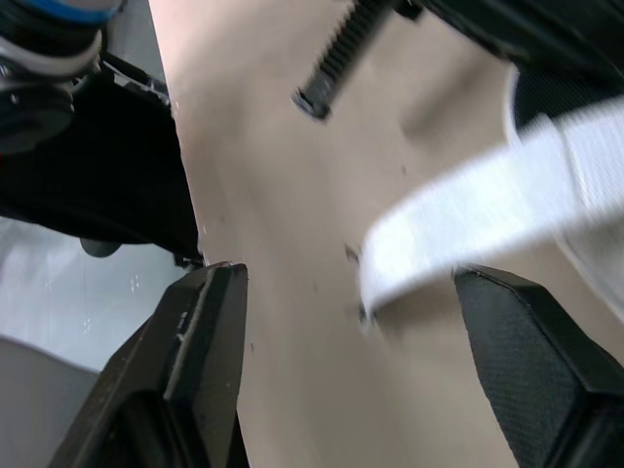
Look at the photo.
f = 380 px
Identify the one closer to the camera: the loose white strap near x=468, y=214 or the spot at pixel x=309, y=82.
The loose white strap near x=468, y=214 is the nearer one.

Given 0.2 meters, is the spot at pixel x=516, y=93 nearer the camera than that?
yes

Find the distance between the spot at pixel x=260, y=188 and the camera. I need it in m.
Around 0.199 meters.

